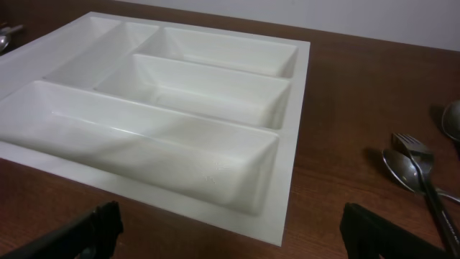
The camera depth at the spoon @ 451,114 is 12.0 inches.
To grasp the fork @ 419,153, the jaws have to slide right.
The fork @ 419,153 sits 9.9 inches from the camera.
The arm's lateral step to align the jaws with the spoon @ 451,114 is 11.6 inches to the right.
